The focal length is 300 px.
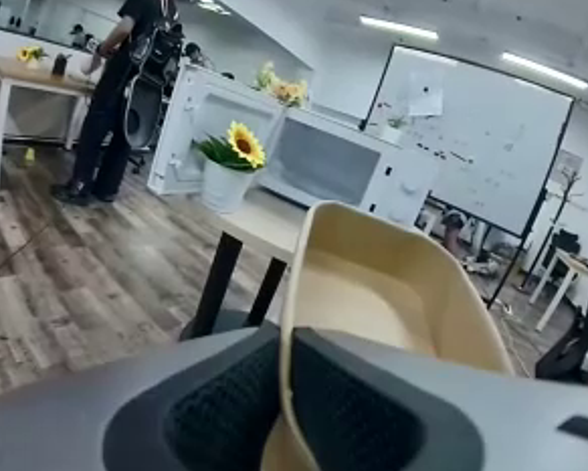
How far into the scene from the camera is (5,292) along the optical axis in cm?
94.7

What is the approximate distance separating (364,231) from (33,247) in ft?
5.517

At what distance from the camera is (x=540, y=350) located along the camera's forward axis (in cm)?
218.0

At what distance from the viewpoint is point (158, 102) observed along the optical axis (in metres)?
1.737

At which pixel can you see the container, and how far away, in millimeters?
[384, 304], 194 millimeters

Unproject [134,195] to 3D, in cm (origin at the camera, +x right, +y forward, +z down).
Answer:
(-125.2, 220.1, -29.0)

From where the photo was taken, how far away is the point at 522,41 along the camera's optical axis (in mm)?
3209

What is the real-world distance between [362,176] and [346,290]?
2.078ft

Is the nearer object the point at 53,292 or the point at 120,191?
the point at 53,292

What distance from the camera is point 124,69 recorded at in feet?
4.929

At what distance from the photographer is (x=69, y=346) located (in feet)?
3.033

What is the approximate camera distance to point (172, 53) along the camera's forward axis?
1.619 metres

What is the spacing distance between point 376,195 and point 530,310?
3439 millimetres

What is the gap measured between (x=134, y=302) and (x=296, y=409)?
4.530 ft

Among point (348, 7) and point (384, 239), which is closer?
point (384, 239)

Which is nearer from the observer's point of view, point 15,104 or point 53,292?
point 53,292

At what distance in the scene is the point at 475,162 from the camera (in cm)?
166.3

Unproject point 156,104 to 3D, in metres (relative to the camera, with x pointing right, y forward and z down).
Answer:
(-0.890, 1.728, -0.829)
